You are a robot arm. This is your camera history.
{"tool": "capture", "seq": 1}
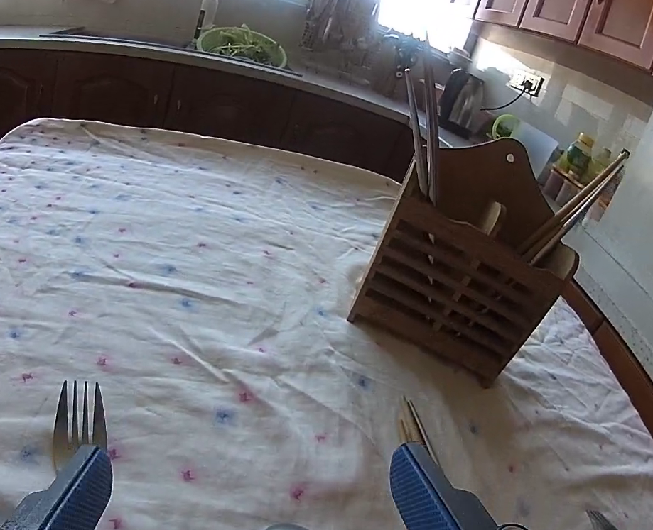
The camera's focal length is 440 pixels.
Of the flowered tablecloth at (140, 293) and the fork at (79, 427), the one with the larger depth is the flowered tablecloth.
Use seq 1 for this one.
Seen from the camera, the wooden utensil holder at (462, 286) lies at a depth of 13 inches.
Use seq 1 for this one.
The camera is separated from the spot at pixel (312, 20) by 57 inches.
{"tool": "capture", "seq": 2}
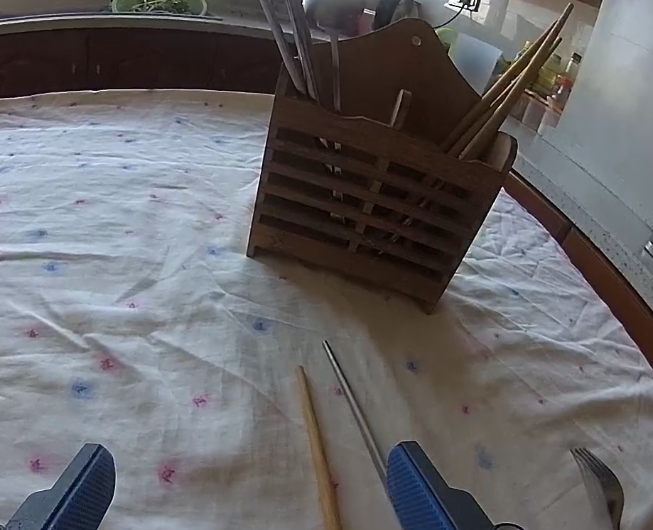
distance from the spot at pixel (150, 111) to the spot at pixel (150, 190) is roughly 7 inches
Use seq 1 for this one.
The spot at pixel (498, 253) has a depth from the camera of 12 inches.
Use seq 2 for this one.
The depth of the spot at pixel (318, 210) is 11 inches.
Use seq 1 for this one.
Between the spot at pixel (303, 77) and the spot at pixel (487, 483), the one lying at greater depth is the spot at pixel (303, 77).
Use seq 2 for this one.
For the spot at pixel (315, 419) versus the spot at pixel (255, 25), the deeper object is the spot at pixel (255, 25).
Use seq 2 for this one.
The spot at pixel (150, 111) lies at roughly 18 inches from the camera.
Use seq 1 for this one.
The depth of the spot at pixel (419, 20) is 72 inches.
